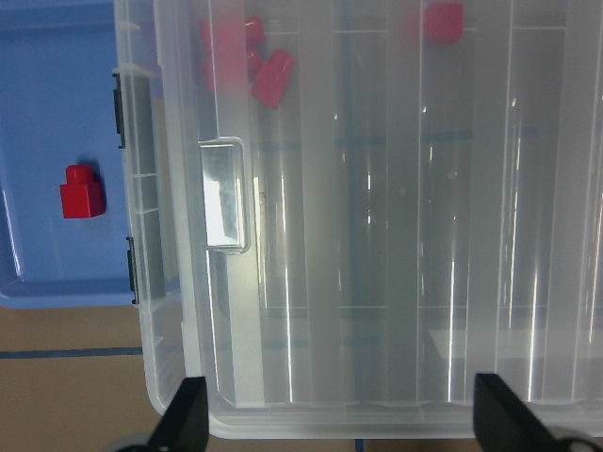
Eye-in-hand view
When the surface at [113, 269] and the surface at [436, 432] are compared by distance to the camera, the closer is the surface at [436, 432].
Of the surface at [212, 413] and the surface at [16, 240], the camera is closer to the surface at [212, 413].
The camera is separated from the surface at [101, 178] by 49.4 centimeters.
